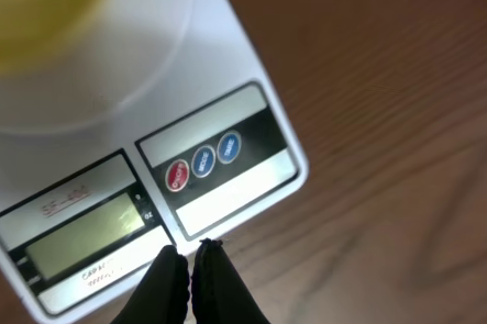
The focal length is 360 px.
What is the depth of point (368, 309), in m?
0.202
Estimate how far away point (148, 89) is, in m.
0.162
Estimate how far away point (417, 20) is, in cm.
21.5
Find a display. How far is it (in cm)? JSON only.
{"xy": [112, 222], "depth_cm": 16.6}
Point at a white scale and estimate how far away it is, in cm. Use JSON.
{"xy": [84, 192], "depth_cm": 16.2}
